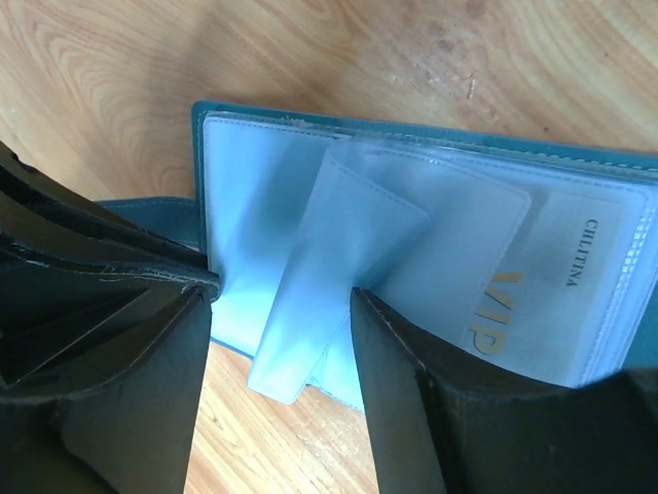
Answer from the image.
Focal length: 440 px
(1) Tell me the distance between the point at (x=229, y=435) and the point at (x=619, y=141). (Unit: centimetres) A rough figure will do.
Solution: approximately 19 centimetres
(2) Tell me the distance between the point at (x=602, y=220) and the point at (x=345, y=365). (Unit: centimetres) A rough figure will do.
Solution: approximately 9 centimetres
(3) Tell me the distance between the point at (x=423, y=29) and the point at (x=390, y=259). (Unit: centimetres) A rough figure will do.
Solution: approximately 7 centimetres
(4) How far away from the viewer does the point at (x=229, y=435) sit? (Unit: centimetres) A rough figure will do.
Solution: approximately 21 centimetres
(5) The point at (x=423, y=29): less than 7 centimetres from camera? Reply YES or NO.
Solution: NO
